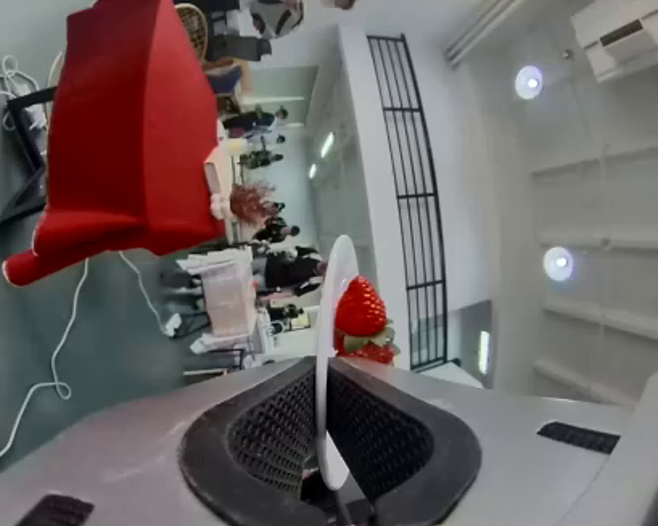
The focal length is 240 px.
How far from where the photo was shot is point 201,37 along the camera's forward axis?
1.75 m

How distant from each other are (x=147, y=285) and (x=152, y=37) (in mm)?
1518

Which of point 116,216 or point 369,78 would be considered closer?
point 116,216

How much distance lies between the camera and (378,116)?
3.24 metres

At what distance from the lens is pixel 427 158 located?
3.60 m

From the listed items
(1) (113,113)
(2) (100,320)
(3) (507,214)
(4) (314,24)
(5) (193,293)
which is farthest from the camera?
(3) (507,214)

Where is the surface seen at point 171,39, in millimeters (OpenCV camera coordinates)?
(-430, -606, 426)

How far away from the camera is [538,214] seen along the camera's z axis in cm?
381.5

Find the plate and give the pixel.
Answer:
[333,385]

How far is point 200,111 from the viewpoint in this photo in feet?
2.42

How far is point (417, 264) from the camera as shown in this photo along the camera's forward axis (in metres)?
3.81

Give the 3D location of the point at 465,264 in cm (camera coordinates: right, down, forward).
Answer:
(243.2, 6.2, 405.5)

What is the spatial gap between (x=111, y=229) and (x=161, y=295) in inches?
58.59

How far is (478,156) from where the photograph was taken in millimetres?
3830

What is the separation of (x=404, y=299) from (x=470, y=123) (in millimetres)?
3443

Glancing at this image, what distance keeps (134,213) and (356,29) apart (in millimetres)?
4582

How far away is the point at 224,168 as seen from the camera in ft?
3.06

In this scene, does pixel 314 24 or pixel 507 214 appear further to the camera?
pixel 507 214
